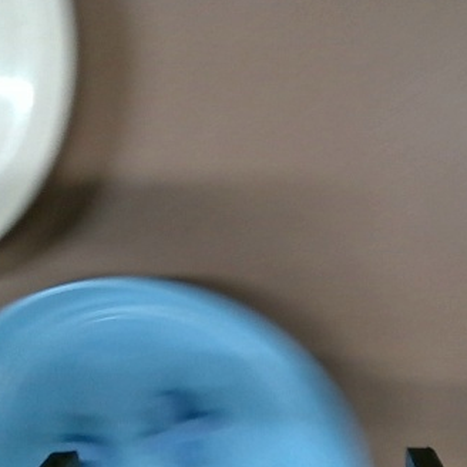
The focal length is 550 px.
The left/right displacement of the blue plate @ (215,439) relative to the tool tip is 1.7cm left.
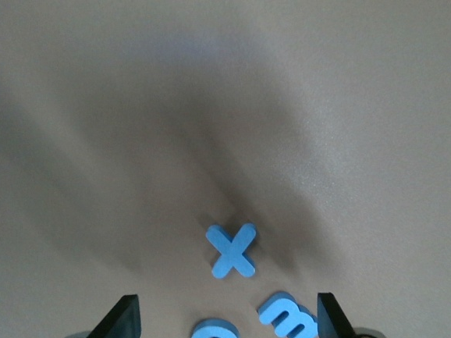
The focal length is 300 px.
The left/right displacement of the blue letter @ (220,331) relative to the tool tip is 0.7cm left.
